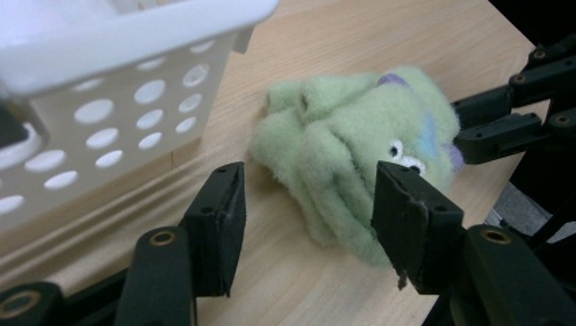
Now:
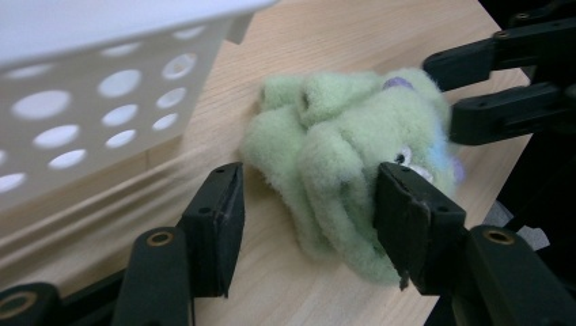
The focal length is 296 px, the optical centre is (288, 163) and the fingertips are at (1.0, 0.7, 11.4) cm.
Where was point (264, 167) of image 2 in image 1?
[270, 164]
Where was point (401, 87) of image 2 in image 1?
[392, 83]
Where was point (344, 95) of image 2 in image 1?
[340, 95]
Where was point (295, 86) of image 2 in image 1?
[296, 89]
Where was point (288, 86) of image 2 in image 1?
[291, 90]
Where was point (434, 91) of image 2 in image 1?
[428, 85]
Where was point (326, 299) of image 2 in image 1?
[338, 278]
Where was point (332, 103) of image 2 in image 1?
[328, 103]
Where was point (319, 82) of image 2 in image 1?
[316, 84]
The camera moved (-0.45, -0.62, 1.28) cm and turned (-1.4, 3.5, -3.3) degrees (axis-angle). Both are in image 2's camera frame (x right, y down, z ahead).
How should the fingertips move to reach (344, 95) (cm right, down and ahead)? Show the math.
Match in image 1: (340, 95)
Lens distortion: small
Without the rotation = (340, 95) rotated by (1.4, -3.5, 3.3) degrees = (326, 91)
Shift in x = 326 - 344 = -18 px
Pixels from centre = 326 - 288 = 38 px
Depth = (focal length * move right - pixels from centre * move ahead) / shift = (296 * (-0.45) - 38 * 1.28) / (-18) = (-133.2 - 48.64) / (-18) = -181.84 / (-18) = 10.1 cm
Right of the camera = (x - centre x) * depth / focal length = (344 - 288) * 10.1 / 296 = 1.9 cm
Down from the camera = (y - centre y) * depth / focal length = (95 - 163) * 10.1 / 296 = -2.3 cm
Offset = (right, down, depth) - fingertips = (1.9, -2.3, 10.1) - (1.0, 0.7, 11.4) = (0.9, -3.0, -1.3) cm
Would closing now pinch that exact spot? no
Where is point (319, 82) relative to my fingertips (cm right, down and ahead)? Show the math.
Match in image 1: (316, 84)
Lens distortion: small
Without the rotation = (316, 84) rotated by (1.4, -3.5, 3.3) degrees = (303, 78)
Shift in x = 303 - 319 = -16 px
Pixels from centre = 303 - 288 = 15 px
Depth = (focal length * move right - pixels from centre * move ahead) / shift = (296 * (-0.45) - 15 * 1.28) / (-16) = (-133.2 - 19.2) / (-16) = -152.4 / (-16) = 9.5 cm
Right of the camera = (x - centre x) * depth / focal length = (319 - 288) * 9.5 / 296 = 1.0 cm
Down from the camera = (y - centre y) * depth / focal length = (82 - 163) * 9.5 / 296 = -2.6 cm
Offset = (right, down, depth) - fingertips = (1.0, -2.6, 9.5) - (1.0, 0.7, 11.4) = (0.0, -3.3, -1.9) cm
Would closing now pinch that exact spot? no
